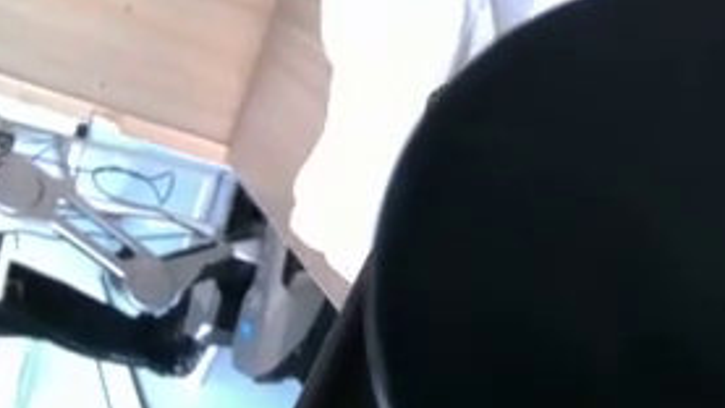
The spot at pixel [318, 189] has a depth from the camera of 445 mm.
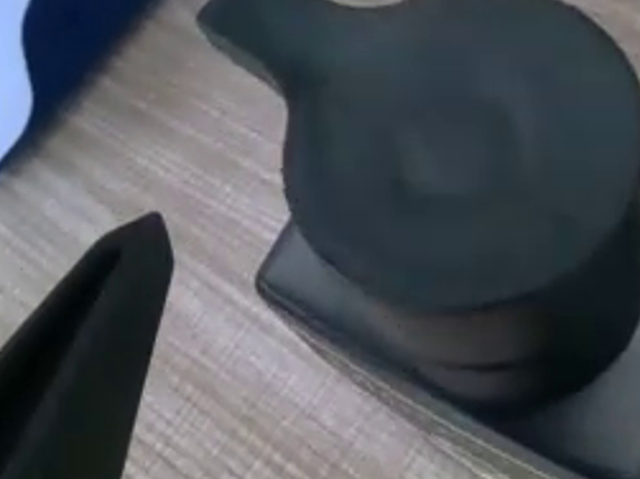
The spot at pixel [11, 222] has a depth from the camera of 266 mm.
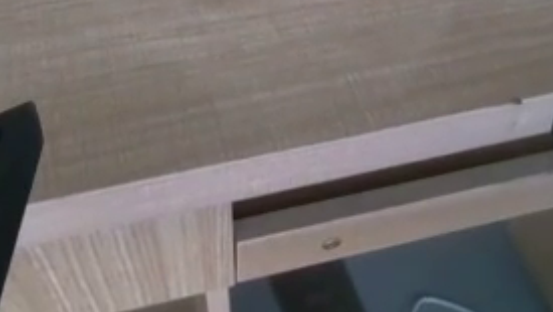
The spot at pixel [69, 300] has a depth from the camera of 338 mm.
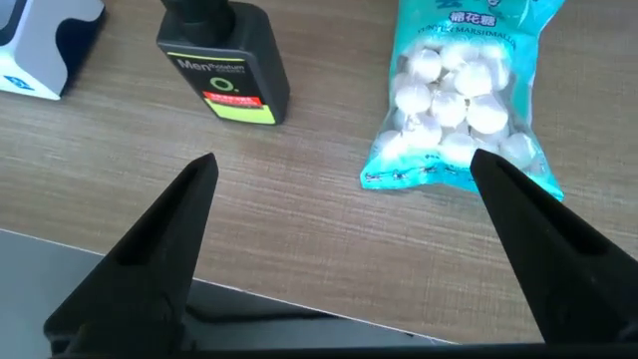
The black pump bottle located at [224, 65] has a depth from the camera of 200 mm.
